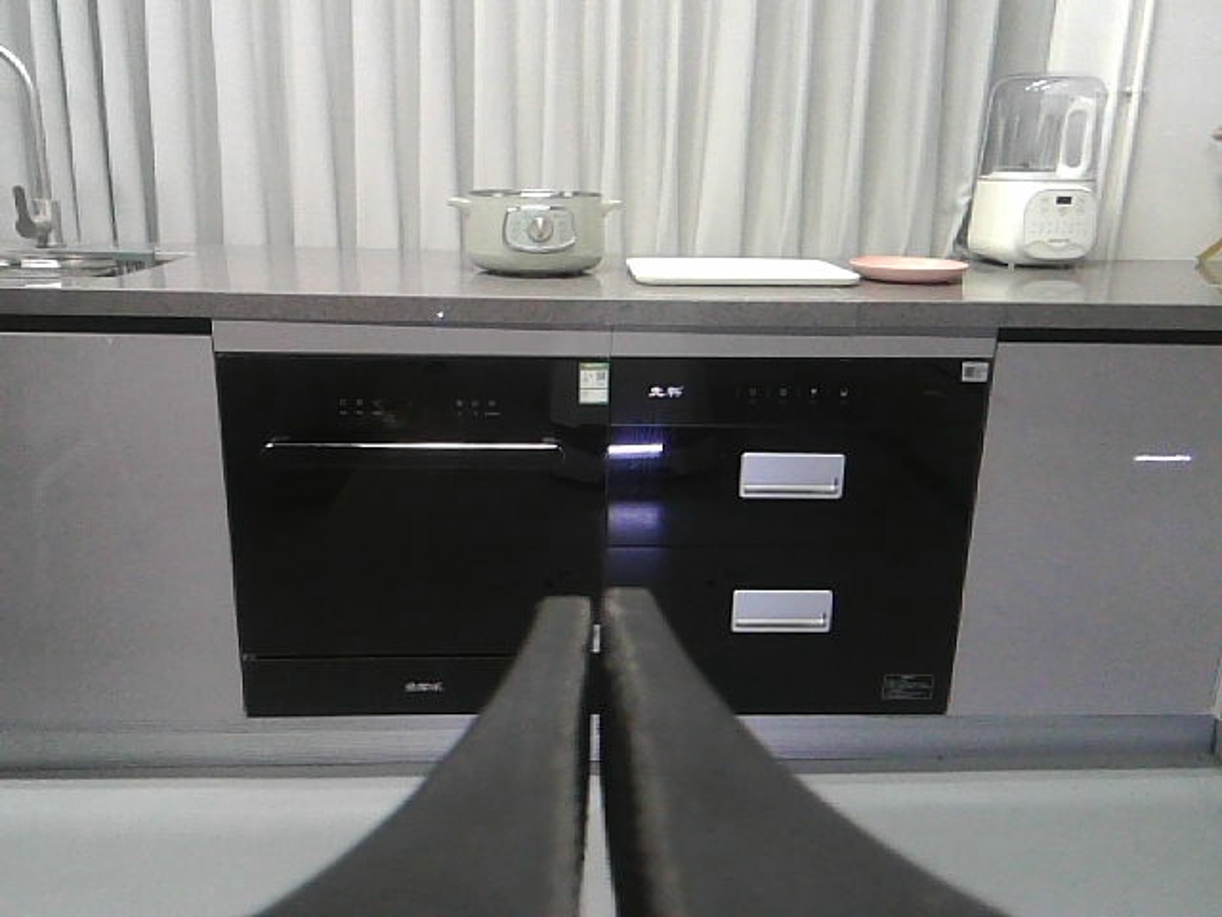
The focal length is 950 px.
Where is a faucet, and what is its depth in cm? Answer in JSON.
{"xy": [37, 149], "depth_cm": 187.4}
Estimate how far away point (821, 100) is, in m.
1.953
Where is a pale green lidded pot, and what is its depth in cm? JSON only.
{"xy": [537, 234], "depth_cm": 155.2}
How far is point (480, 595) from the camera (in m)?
1.536
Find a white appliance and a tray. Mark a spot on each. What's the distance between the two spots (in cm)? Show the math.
White appliance: at (1032, 191), depth ~ 177.6 cm
Tray: at (743, 274), depth ~ 164.5 cm
Offset across the image ~ 58.1 cm
Depth offset = 177.6 - 164.5 = 13.1 cm
Straight-line distance = sqrt(offset across the image**2 + depth offset**2) = sqrt(58.1**2 + 13.1**2) = 59.6 cm
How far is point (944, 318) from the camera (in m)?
1.388
